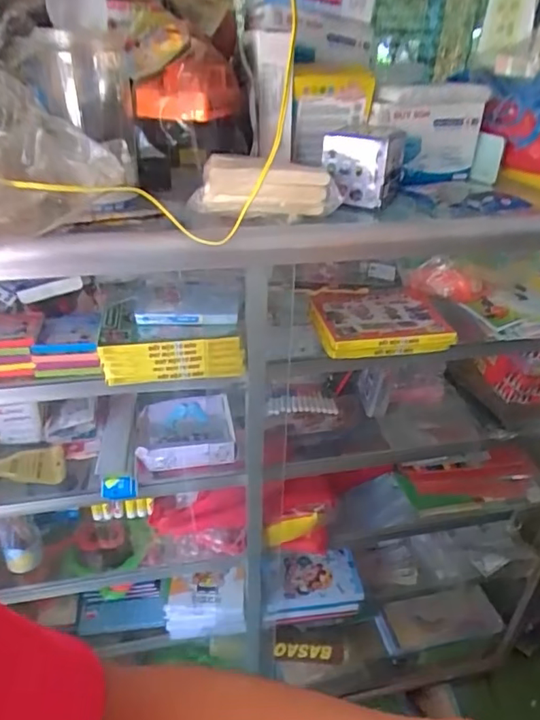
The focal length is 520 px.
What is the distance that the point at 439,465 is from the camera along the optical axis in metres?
1.129

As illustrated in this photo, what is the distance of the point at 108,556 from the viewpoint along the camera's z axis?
1.079m

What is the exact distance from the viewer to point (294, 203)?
0.628m

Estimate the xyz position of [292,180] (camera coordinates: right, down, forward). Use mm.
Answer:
(27, -216, 628)

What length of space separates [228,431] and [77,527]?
0.391 m

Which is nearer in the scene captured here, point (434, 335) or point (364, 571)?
point (434, 335)

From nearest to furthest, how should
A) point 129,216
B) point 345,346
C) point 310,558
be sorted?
point 129,216
point 345,346
point 310,558

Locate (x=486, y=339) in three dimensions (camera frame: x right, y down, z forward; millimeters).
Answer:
(345, -32, 834)

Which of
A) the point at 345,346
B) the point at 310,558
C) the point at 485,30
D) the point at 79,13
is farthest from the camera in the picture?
the point at 310,558

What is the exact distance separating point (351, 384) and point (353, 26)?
0.617m

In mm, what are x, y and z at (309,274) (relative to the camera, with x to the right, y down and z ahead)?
(65, -140, 856)

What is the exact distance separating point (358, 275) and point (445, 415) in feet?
1.561

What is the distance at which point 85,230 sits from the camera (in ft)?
1.948

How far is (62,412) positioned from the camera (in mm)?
883

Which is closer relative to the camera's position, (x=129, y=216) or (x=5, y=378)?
(x=129, y=216)

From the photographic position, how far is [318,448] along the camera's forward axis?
1.130m

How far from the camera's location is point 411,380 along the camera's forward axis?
100.1cm

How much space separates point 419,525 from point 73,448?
69.6 centimetres

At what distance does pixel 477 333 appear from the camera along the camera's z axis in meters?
0.828

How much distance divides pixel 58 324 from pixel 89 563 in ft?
1.870

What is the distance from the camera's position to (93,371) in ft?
2.309

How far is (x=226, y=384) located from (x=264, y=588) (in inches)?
16.86

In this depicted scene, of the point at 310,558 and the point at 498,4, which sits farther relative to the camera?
the point at 310,558
